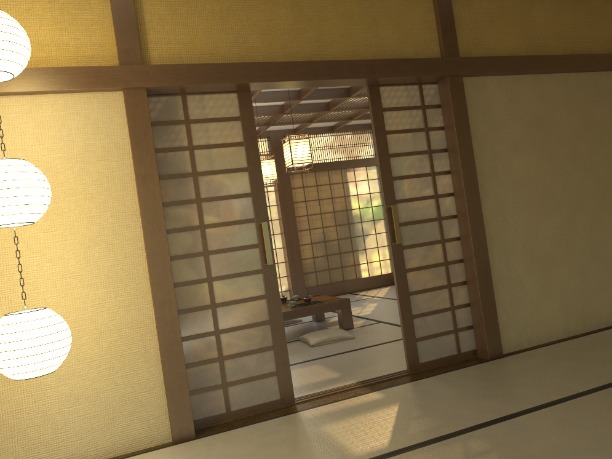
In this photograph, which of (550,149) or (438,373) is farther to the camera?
(550,149)

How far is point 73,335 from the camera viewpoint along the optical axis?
3263 mm

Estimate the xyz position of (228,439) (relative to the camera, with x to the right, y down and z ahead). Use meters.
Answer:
(-0.47, 1.27, 3.29)

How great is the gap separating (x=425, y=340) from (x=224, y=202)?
189 cm

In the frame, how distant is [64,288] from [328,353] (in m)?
2.69

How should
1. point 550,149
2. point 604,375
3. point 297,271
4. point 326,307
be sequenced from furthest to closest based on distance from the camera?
1. point 297,271
2. point 326,307
3. point 550,149
4. point 604,375

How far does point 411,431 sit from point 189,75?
2.55 meters

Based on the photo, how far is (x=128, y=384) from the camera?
3355 mm

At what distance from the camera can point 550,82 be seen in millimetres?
4673

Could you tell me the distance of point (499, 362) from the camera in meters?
4.11

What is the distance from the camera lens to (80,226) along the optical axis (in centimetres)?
331

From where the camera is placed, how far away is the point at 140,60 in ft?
11.3

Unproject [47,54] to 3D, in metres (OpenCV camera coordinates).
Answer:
(-1.57, -1.06, 3.30)

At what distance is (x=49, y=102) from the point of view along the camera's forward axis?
10.8 feet

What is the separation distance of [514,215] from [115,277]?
122 inches

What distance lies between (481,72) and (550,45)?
852 mm

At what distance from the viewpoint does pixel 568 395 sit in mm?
3224

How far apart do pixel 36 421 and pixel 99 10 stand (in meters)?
2.52

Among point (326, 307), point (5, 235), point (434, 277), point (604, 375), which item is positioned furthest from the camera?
point (326, 307)

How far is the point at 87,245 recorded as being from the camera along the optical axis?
3317 millimetres

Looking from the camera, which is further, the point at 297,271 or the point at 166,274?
the point at 297,271

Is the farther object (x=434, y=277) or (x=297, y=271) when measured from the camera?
(x=297, y=271)

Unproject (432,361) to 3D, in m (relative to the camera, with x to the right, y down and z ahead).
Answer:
(0.98, 1.03, 4.25)
